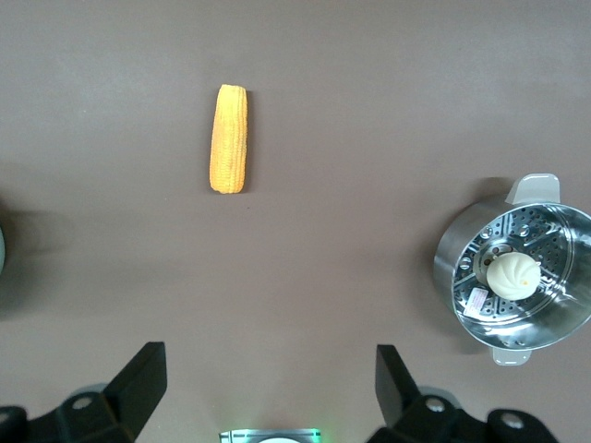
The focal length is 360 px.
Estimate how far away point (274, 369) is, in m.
0.657
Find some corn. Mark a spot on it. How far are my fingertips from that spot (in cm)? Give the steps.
Where the fingertips would meet: at (274, 352), depth ≈ 16.4 cm
Corn: at (228, 137), depth ≈ 50.8 cm
Ahead = object depth - fingertip depth = 50.8 - 16.4 = 34.4 cm
Right of the fingertips ≈ -8.8 cm
Down from the fingertips ≈ -18.1 cm
Total distance = √(ahead² + right² + down²) = √(34.4² + (-8.8)² + (-18.1)²) = 39.9 cm
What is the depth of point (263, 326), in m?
0.632
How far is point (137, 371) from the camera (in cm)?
12.4
